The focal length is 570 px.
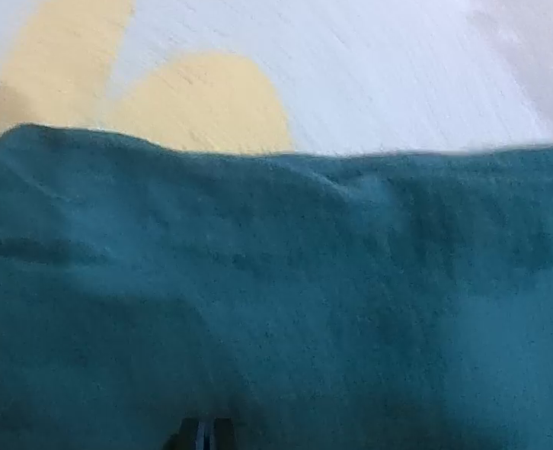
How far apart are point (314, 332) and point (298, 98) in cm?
9.6

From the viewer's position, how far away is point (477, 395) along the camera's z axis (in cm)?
14.3

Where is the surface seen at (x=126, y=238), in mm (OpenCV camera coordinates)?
(-39, 3, 145)

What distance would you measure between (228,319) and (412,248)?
5.6 cm

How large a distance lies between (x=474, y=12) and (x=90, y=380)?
0.240 m

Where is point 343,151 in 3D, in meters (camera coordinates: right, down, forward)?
(0.024, -0.026, 0.196)

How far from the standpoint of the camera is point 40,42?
202 millimetres

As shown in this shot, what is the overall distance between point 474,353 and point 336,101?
10.5cm

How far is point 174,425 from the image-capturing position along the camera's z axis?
131 millimetres

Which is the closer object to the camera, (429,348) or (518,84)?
(429,348)

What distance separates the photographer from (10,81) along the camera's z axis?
190 mm

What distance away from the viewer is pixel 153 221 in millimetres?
149

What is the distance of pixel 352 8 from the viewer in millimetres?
238

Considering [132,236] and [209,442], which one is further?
[132,236]

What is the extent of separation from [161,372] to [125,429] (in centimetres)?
1.7

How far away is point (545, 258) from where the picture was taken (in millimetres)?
168

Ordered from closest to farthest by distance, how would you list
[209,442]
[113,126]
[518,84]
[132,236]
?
[209,442] < [132,236] < [113,126] < [518,84]

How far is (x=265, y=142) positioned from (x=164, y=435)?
104mm

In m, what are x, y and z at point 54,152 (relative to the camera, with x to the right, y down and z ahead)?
(-0.062, -0.022, 0.151)

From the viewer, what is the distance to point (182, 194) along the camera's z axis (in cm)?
15.2

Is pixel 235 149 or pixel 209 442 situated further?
pixel 235 149

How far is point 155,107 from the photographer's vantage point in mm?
193

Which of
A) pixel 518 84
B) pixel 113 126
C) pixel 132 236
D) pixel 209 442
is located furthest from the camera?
pixel 518 84
